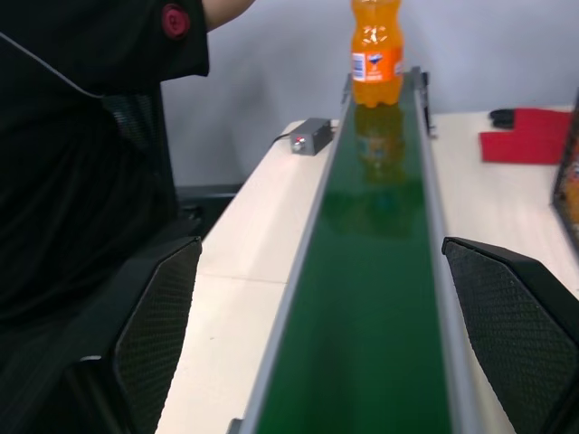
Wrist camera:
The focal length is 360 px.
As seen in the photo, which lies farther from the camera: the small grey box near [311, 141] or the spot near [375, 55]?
small grey box
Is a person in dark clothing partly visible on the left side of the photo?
Yes, someone in dark clothing is partly in view on the left.
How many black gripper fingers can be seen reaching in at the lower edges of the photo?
Two
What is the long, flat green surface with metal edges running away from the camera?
A conveyor belt
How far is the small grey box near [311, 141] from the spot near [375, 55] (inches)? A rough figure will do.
6
